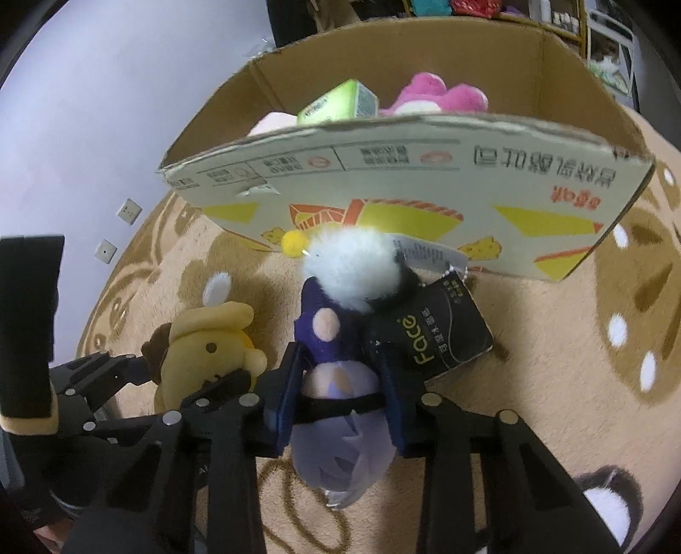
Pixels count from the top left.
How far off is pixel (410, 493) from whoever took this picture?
Estimated at 4.3 inches.
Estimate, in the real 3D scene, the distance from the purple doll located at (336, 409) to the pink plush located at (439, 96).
Around 7.5 inches, point to point.
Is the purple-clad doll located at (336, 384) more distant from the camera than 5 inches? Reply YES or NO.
NO
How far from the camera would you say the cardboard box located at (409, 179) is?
It's about 3.5 inches away.
